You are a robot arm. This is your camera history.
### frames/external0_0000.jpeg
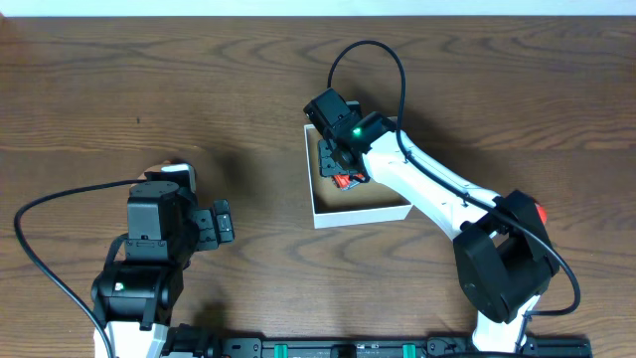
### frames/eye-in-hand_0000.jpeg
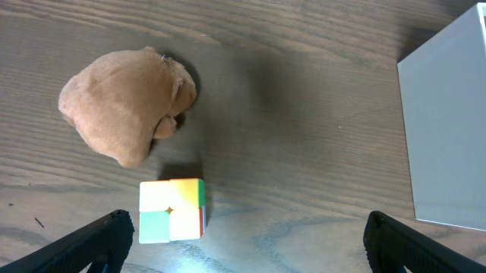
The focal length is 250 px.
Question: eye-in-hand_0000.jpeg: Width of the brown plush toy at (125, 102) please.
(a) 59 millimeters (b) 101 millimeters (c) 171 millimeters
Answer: b

